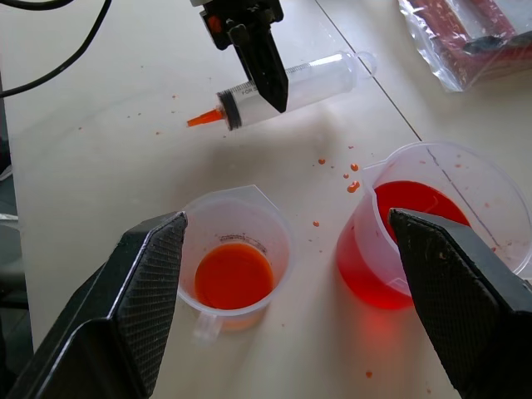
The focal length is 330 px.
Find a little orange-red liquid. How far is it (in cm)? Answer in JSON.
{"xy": [233, 275], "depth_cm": 25.3}
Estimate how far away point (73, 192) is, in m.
0.295
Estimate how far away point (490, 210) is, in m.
0.211
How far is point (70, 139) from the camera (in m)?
0.317
